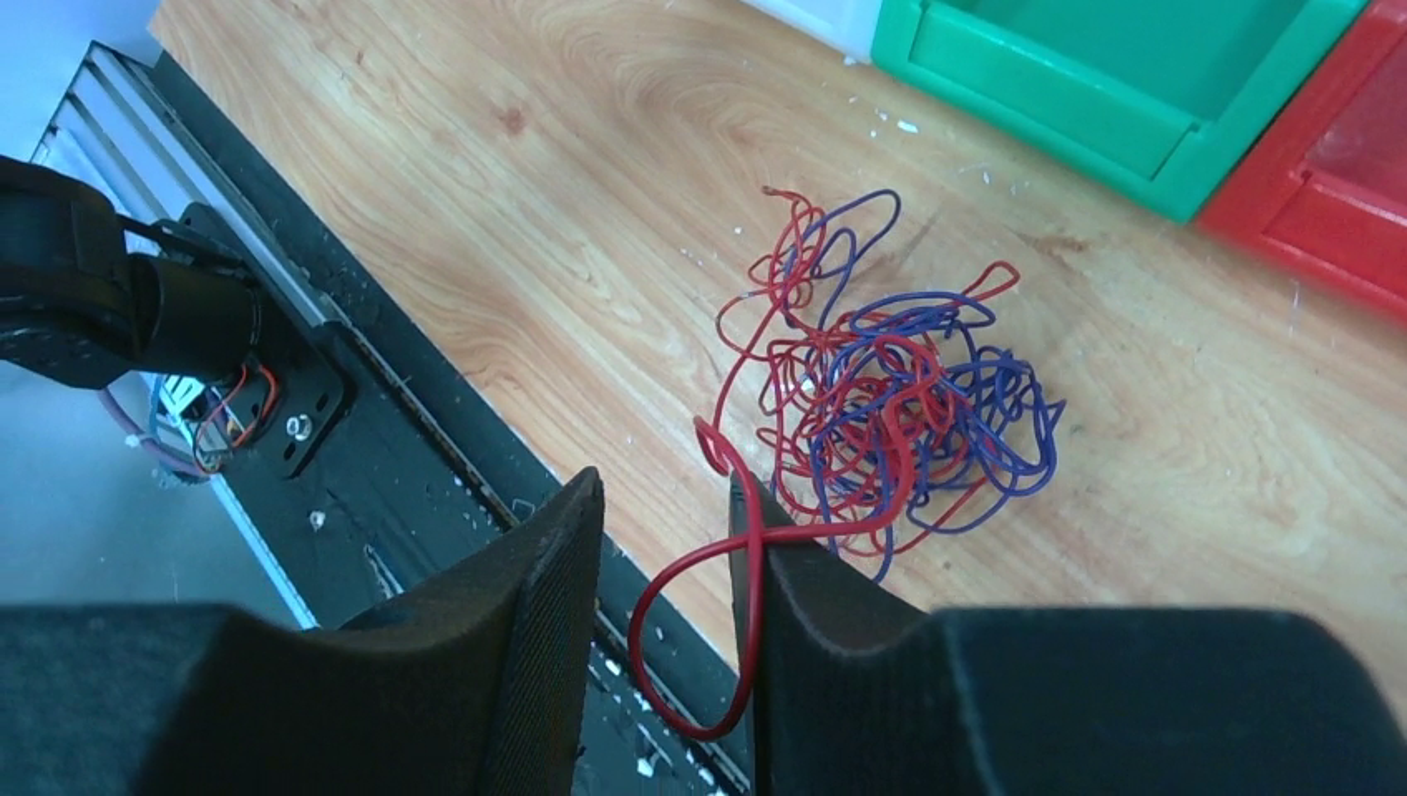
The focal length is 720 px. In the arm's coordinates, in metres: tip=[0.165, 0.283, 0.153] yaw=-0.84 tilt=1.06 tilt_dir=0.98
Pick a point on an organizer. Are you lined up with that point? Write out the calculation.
Organizer: pixel (1306, 206)
Spot straight below the gripper: (821, 491)
Error right in the image ≈ 0.144 m
Error up in the image ≈ 0.077 m
Image right, in the arm's axes = (cos(yaw), sin(yaw)) = (cos(-0.84), sin(-0.84)) = (0.667, -0.745)
Image up, in the arm's axes = (-sin(yaw), cos(yaw)) = (0.745, 0.667)
Move = error right · image right + error up · image up = 0.144 · (0.667, -0.745) + 0.077 · (0.745, 0.667) = (0.153, -0.056) m
Goal = tip + move = (0.165, 0.283) + (0.153, -0.056) = (0.318, 0.227) m
Distance to move = √(0.153² + (-0.056)²) = 0.163 m
Lined up (within 0.02 m)? 0.163 ≥ 0.02, so no
